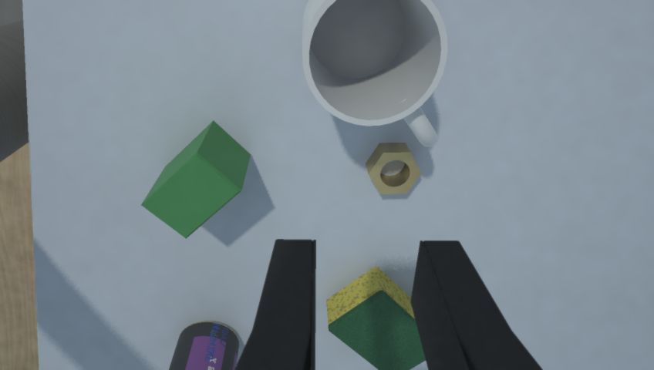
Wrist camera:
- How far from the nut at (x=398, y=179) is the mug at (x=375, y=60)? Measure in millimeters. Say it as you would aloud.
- Eighty-six millimetres.
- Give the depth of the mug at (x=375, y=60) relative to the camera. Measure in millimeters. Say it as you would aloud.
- Two hundred seventy-two millimetres.
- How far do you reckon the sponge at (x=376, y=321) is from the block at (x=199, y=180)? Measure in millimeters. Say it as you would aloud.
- One hundred eighty-one millimetres.
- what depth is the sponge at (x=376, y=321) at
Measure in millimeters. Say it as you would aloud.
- Three hundred thirty-nine millimetres.
